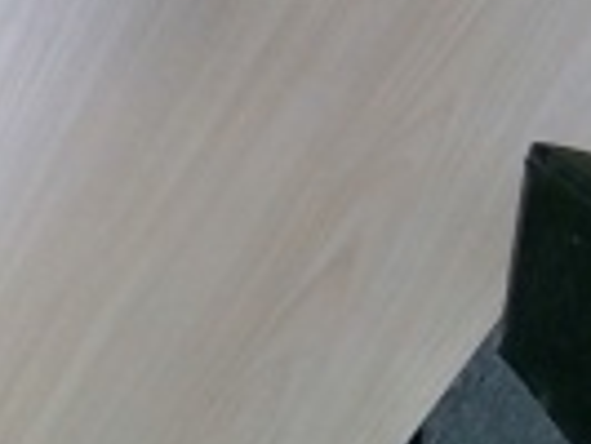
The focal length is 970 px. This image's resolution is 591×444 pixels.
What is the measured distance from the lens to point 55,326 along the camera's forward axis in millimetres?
416

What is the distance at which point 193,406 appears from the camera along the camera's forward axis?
437 mm

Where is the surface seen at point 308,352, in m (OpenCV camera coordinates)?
(0.003, 0.056, 0.436)

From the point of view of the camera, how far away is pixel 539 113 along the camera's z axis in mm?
415

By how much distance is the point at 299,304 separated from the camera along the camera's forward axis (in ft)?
1.406

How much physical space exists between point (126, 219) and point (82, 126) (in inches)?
1.75

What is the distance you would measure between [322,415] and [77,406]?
0.355 ft

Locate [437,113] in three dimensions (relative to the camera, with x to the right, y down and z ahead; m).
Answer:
(0.055, -0.045, 0.410)

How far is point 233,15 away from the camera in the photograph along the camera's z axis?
1.264ft

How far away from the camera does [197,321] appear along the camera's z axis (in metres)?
0.425

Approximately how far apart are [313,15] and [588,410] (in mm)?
309

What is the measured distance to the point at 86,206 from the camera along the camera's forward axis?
15.78 inches

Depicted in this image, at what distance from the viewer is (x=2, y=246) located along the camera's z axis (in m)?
0.401

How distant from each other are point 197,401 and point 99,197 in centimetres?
10.4

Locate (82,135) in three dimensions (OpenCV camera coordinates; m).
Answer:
(-0.088, -0.036, 0.391)

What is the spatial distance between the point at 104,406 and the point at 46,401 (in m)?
0.026

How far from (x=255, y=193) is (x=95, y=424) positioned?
12.8 centimetres

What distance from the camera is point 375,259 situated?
426mm
